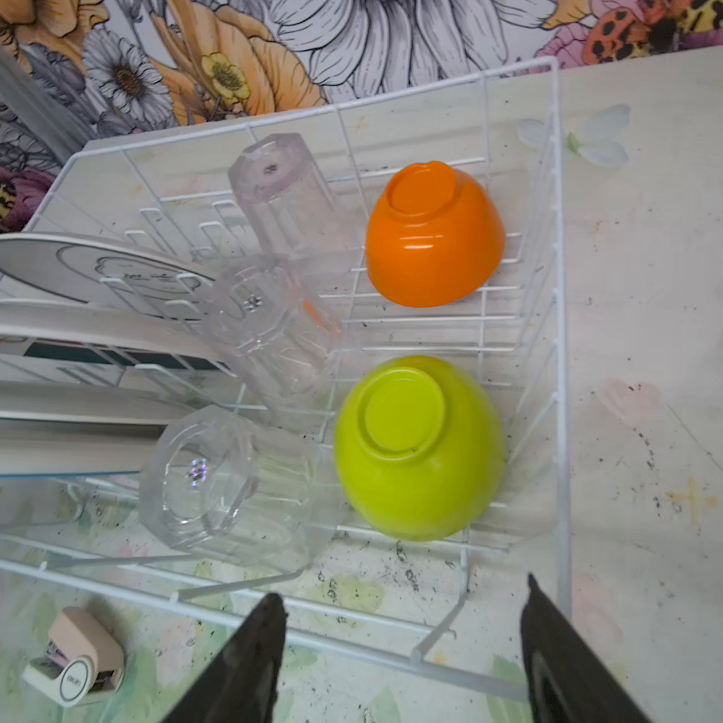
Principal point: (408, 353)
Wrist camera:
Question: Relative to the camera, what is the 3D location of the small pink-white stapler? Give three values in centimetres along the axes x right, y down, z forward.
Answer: [-22.0, 17.3, 27.3]

